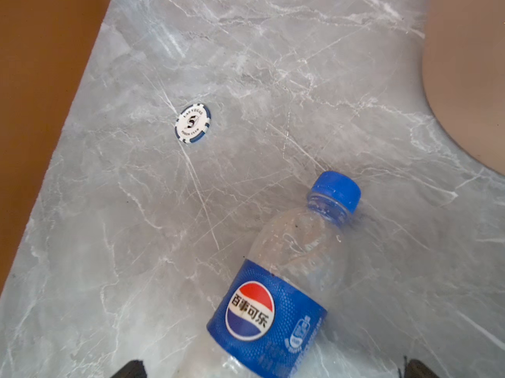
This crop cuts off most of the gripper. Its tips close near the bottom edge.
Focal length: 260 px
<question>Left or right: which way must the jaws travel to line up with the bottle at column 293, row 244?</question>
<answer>right</answer>
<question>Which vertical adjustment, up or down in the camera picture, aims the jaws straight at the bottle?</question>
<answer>up</answer>
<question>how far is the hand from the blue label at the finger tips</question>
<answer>0.033 m</answer>
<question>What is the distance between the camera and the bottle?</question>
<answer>0.141 m</answer>
